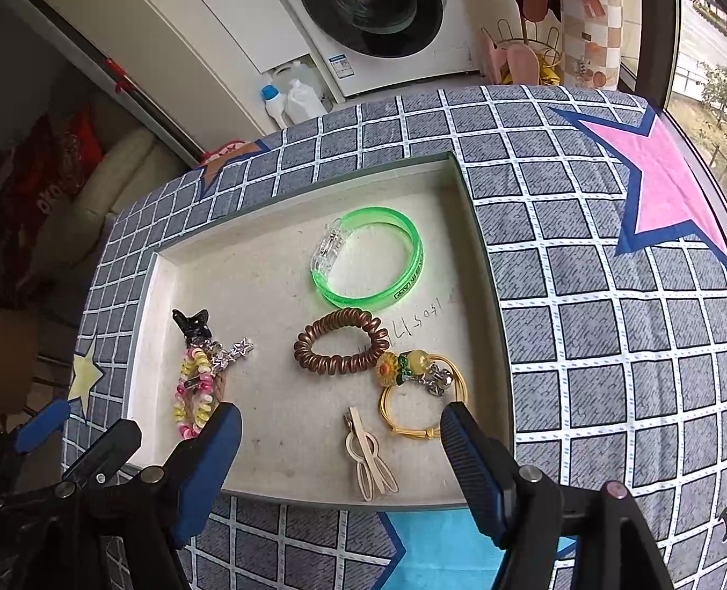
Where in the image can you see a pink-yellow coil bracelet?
(193, 391)

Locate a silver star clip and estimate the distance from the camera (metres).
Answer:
(233, 353), 0.229 metres

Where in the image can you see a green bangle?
(376, 262)

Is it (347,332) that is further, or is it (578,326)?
(347,332)

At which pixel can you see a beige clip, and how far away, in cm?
(367,461), 16.8 cm

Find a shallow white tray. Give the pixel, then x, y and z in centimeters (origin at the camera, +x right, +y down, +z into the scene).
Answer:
[262,273], at (-8.0, -1.8, 25.7)

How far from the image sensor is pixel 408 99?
0.29m

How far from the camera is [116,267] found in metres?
0.38

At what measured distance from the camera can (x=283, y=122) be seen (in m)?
1.16

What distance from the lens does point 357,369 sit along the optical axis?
0.637 feet

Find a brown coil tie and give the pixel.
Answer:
(341, 347)

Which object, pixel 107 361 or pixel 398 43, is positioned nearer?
pixel 107 361

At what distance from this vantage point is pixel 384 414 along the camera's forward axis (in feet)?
0.58

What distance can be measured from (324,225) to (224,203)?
0.465 feet

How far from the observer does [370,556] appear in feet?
0.49

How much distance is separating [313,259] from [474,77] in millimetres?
1290

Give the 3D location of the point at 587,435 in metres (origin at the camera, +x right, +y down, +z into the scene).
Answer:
(0.127, 0.074, 0.140)

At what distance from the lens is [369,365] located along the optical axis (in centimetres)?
19.3

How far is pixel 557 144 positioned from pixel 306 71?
4.116 feet

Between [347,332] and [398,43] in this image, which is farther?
[398,43]

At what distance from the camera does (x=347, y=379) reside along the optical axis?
0.648ft

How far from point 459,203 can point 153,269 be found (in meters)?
0.28

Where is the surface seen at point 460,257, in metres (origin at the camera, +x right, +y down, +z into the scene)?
(0.062, -0.025, 0.205)
